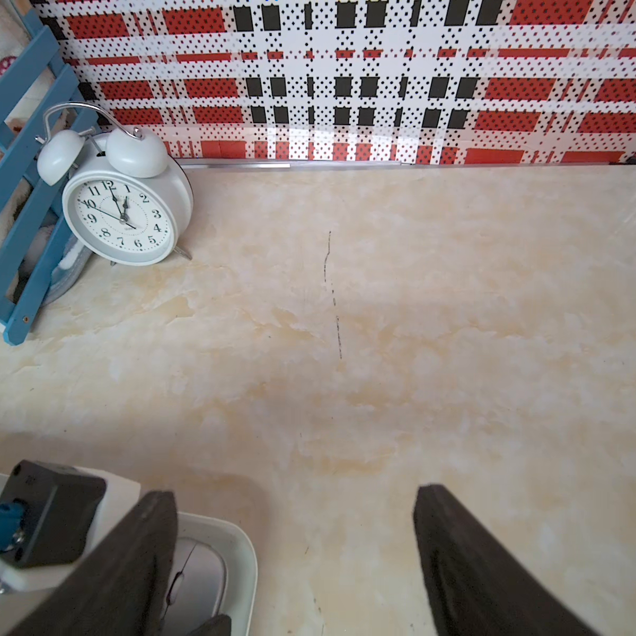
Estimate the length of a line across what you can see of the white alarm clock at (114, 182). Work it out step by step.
Real size ≈ 13.0 cm
Opposite edges: (111, 260), (118, 123)
Apparent size = √((118 - 111)² + (260 - 123)²) = 137 px
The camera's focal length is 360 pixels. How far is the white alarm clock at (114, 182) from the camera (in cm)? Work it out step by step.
Depth = focal length × real size / apparent size = 360 × 13.0 / 137 = 34.2 cm
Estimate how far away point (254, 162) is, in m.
0.50
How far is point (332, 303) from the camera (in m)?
0.36
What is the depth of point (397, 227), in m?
0.40
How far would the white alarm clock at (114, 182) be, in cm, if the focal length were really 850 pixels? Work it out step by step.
Depth = focal length × real size / apparent size = 850 × 13.0 / 137 = 80.7 cm
